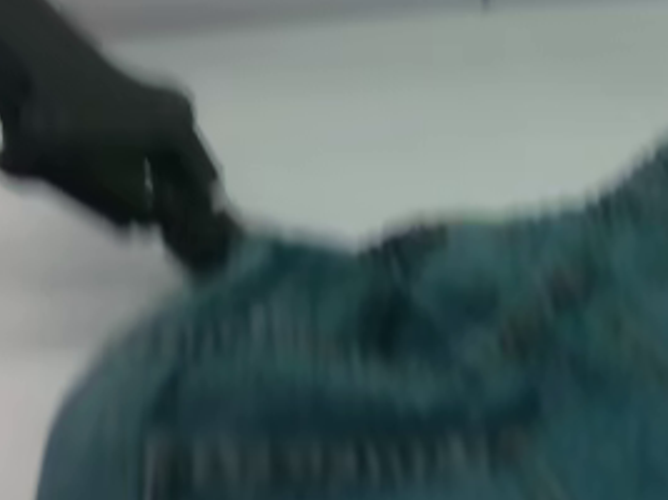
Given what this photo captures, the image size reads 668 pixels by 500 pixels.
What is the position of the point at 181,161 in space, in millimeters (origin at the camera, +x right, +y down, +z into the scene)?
(-54, -32, 550)

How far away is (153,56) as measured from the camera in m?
0.832

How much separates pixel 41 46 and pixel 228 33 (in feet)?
1.095

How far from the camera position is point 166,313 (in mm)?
515

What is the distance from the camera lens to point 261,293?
0.525m

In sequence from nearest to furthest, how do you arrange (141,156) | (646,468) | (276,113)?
(646,468) → (141,156) → (276,113)

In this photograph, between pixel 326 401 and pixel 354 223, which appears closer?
pixel 326 401

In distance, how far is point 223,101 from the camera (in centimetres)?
76.3

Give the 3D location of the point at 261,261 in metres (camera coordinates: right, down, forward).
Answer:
(-0.025, 0.004, 0.537)

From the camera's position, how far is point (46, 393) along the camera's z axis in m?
0.514

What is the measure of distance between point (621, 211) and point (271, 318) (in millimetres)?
141

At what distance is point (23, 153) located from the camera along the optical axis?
0.532 metres

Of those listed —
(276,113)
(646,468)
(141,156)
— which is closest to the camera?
(646,468)

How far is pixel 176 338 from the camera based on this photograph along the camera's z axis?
50.0 centimetres

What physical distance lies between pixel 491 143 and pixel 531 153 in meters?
0.022

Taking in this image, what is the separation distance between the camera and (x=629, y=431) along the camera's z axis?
443 mm

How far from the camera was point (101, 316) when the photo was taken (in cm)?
55.9

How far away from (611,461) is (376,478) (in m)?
0.068

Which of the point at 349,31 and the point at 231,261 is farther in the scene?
the point at 349,31

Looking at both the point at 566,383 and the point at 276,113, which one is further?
the point at 276,113

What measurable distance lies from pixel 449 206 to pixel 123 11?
12.15 inches

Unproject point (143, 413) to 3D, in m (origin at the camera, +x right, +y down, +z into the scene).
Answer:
(-0.056, 0.049, 0.469)

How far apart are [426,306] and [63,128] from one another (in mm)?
136
